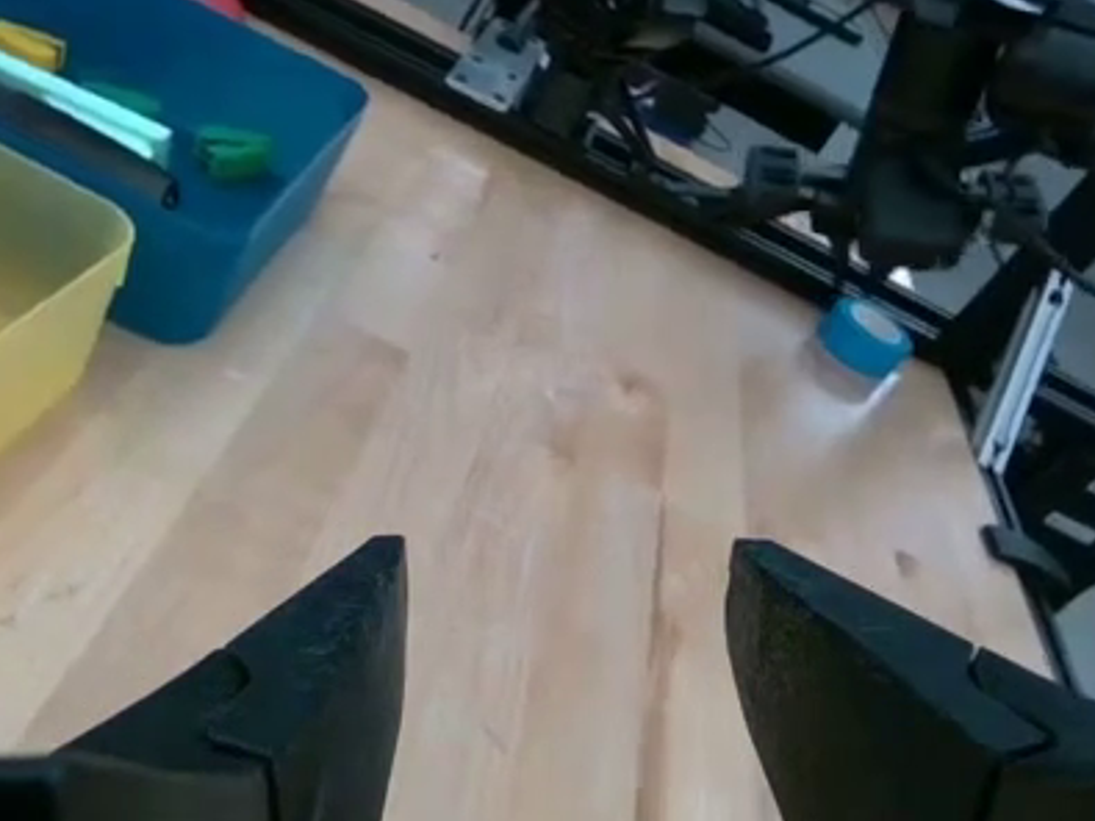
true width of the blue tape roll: 5.9 cm
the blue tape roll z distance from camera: 62.0 cm
